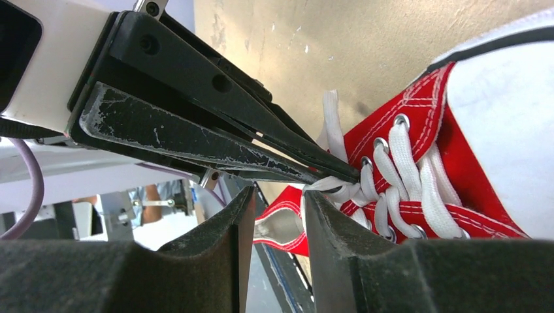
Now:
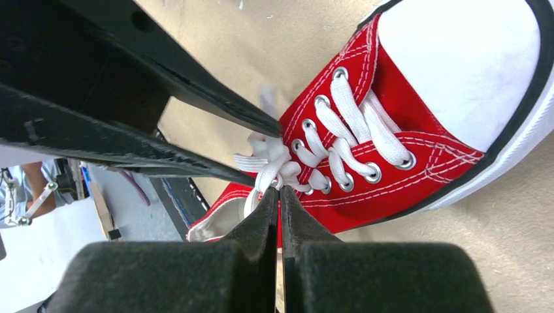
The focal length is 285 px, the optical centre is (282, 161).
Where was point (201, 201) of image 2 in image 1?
hidden
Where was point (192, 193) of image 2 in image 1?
hidden
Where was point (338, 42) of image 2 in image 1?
[394, 80]
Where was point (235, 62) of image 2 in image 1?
[303, 100]
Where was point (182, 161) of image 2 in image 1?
moved
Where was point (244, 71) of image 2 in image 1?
[310, 109]
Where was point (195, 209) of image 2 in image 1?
hidden
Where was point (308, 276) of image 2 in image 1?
on the gripper
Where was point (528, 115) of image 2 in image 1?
out of view
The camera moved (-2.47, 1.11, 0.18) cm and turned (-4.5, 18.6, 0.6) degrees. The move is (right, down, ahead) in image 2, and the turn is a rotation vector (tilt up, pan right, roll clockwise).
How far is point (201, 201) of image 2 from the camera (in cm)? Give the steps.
In image 1: hidden, so can't triangulate
Depth by eye ≈ 36.8 cm
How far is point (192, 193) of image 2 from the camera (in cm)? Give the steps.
In image 1: hidden, so can't triangulate
Depth by eye ≈ 38.4 cm
